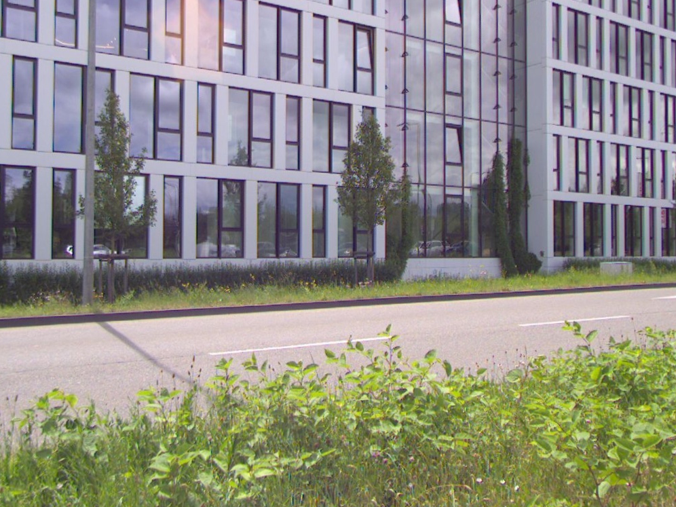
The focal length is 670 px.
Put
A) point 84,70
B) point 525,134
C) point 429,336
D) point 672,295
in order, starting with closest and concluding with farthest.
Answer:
point 429,336 < point 84,70 < point 672,295 < point 525,134

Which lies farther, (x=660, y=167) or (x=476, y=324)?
(x=660, y=167)

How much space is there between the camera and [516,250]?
37.9m

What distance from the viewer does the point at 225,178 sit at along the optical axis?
103 ft

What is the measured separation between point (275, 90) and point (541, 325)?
18.7 meters

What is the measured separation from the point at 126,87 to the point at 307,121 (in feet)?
26.0

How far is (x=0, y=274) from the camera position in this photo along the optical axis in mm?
19568

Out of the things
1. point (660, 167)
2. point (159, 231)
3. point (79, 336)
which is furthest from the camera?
point (660, 167)

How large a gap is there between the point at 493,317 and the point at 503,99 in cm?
3039

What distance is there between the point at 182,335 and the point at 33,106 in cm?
1553

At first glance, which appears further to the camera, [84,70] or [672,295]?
[672,295]

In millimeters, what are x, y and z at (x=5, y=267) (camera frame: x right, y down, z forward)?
(-10402, 441, 19936)

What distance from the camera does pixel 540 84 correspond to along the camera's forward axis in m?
37.9

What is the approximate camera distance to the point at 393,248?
107ft

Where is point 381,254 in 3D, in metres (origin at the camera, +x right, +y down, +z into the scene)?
(1.86, 0.01, 30.07)

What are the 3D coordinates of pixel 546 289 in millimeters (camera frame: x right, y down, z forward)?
(5108, 836, 17347)

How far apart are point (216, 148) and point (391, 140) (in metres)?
6.67

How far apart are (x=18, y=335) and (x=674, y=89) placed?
47.1 meters

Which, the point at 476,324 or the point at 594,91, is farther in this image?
the point at 594,91

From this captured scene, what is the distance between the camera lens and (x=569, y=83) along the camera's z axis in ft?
130

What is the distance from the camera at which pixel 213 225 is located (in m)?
25.7

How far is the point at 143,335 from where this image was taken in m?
8.97

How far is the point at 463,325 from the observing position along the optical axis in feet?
35.1
